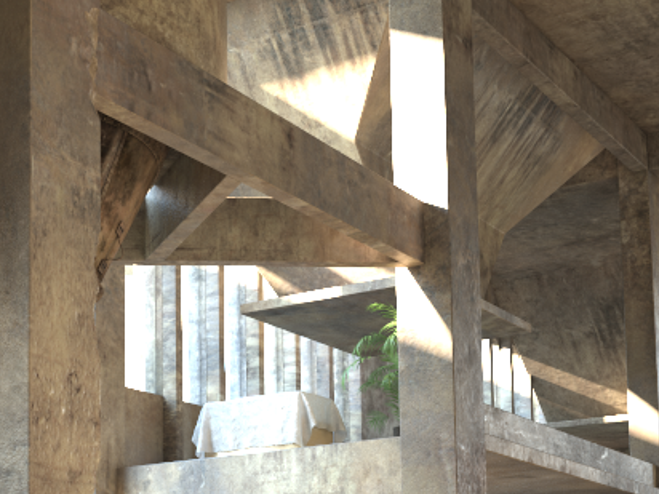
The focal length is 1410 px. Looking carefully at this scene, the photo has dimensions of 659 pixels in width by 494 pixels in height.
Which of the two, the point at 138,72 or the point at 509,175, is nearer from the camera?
the point at 138,72

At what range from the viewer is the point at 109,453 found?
16.4m

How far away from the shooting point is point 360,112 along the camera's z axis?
17.0 meters

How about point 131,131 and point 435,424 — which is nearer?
point 131,131

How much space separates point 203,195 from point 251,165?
725 mm

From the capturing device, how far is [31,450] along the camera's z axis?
300 inches

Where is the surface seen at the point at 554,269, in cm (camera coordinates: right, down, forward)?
(410, 45, 2640)

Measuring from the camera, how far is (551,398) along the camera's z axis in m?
28.2

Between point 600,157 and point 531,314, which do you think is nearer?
point 600,157

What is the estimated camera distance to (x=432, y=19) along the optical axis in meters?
15.2

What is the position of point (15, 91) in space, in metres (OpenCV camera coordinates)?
(-1.81, -0.88, 8.28)

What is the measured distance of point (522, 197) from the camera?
20686 millimetres

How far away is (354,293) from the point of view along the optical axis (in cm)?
1736

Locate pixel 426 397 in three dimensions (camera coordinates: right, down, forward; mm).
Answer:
(973, 1501, 14161)

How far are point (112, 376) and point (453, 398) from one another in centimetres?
466

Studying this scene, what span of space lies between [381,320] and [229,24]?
4.24 meters

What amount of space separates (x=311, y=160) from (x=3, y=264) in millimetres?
5135

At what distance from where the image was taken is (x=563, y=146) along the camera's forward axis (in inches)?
816

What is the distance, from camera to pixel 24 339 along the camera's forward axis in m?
7.81

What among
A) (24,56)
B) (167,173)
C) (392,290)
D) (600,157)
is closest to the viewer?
(24,56)

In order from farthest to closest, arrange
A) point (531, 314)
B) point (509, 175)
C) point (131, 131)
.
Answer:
point (531, 314) → point (509, 175) → point (131, 131)

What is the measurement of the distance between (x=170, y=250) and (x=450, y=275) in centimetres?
282

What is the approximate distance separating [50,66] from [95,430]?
2124 mm
